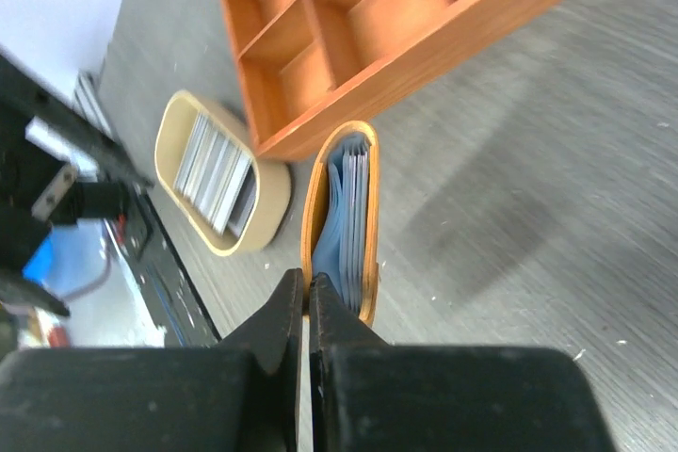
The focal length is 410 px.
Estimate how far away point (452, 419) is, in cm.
3.0
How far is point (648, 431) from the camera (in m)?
0.197
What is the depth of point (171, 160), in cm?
45.2
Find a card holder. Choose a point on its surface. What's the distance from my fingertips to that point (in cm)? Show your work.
Where the fingertips would meet: at (305, 280), depth ≈ 14.9 cm
Card holder: at (316, 202), depth ≈ 15.0 cm
Ahead = object depth - fingertip depth = 15.0 - 14.9 = 0.1 cm
Right of the fingertips ≈ 0.4 cm
Down from the fingertips ≈ -2.8 cm
Straight-line distance = √(ahead² + right² + down²) = √(0.1² + 0.4² + (-2.8)²) = 2.8 cm
